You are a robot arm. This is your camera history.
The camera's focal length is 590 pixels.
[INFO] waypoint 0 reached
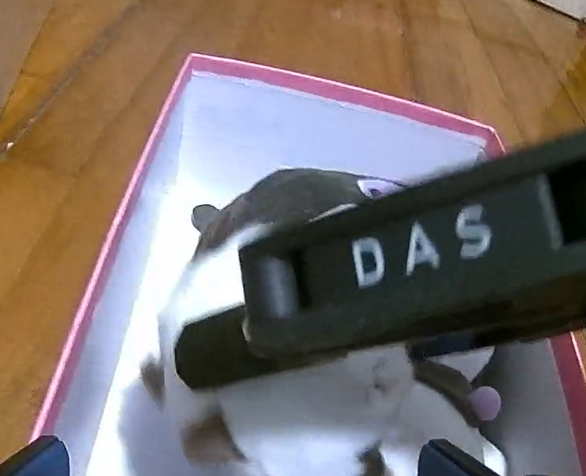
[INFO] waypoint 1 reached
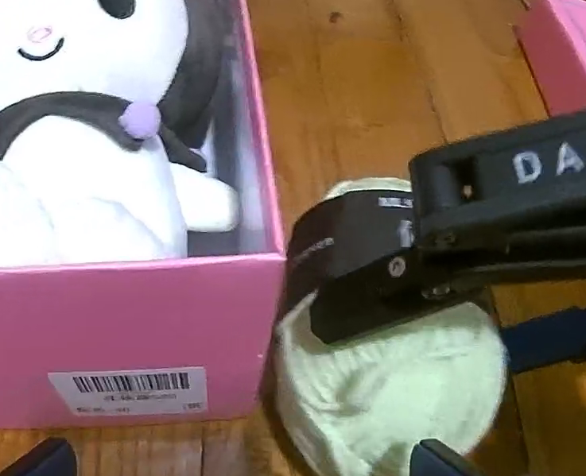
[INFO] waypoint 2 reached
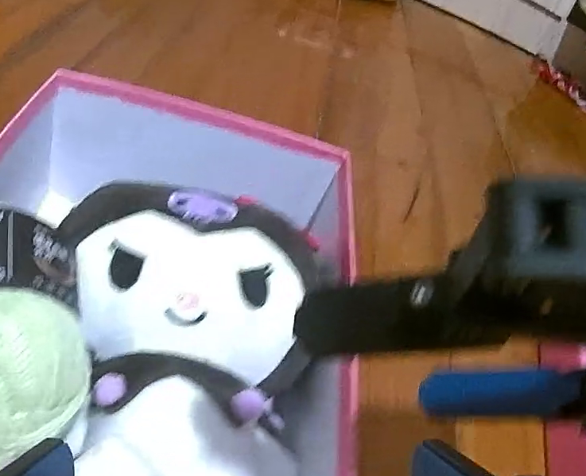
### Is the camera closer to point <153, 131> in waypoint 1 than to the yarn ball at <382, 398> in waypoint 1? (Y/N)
N

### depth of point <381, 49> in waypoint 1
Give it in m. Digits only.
0.392

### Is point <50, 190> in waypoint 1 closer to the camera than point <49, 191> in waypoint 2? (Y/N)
Y

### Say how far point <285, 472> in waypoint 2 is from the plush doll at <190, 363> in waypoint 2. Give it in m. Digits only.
0.070

